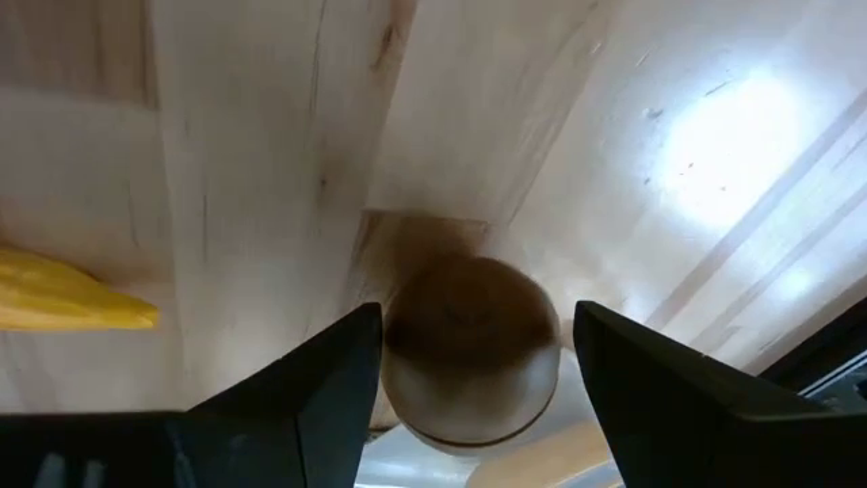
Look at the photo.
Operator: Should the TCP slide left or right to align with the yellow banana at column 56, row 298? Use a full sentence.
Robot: Relative to the end effector, the yellow banana at column 56, row 298 falls on the left.
